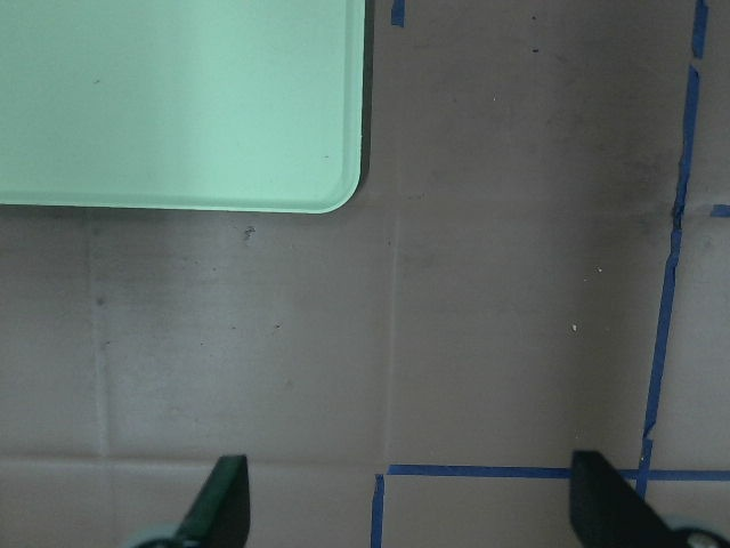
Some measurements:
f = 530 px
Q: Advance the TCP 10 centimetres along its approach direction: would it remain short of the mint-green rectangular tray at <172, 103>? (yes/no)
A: yes
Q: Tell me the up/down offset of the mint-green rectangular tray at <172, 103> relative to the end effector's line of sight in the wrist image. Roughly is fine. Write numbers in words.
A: up sixteen centimetres
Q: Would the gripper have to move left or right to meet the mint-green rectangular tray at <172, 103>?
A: left
